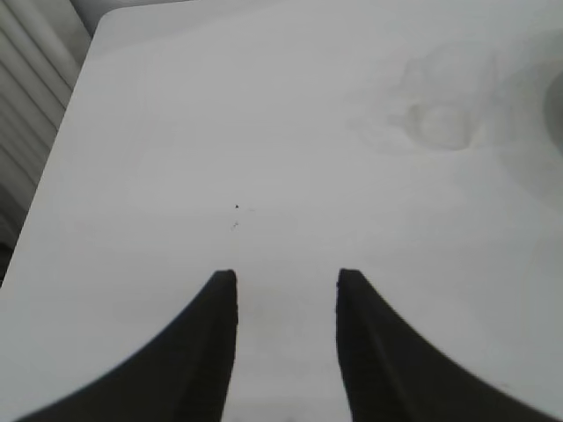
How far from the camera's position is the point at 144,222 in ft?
1.375

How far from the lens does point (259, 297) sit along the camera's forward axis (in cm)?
36.6

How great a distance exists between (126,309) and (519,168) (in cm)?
36.4

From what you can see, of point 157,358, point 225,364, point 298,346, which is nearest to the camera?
point 157,358

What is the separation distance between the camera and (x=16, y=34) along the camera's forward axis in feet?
1.767

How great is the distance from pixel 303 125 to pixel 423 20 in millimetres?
218

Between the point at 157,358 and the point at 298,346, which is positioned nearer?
the point at 157,358

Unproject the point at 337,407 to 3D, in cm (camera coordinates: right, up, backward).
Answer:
(3.5, -14.3, -31.5)

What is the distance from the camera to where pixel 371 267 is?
14.63 inches

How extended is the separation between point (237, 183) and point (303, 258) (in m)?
0.103

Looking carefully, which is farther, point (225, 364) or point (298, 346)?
point (298, 346)

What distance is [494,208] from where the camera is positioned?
39.3cm

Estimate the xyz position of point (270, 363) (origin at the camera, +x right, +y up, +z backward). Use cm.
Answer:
(-1.2, -12.1, -33.6)

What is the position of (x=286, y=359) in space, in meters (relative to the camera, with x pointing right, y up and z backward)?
(-0.001, -0.118, -0.337)

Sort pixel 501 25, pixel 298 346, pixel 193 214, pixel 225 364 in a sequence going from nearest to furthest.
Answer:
pixel 225 364 < pixel 298 346 < pixel 193 214 < pixel 501 25

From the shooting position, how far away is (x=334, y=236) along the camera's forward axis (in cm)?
39.2

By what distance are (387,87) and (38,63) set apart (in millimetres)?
431

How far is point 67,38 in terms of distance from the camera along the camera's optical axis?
24.32 inches

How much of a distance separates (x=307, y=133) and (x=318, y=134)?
1.2 cm

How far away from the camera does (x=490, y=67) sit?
0.494m

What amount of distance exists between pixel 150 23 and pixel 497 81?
431 mm

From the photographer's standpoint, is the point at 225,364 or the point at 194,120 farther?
the point at 194,120

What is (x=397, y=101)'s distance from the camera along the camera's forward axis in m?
0.478
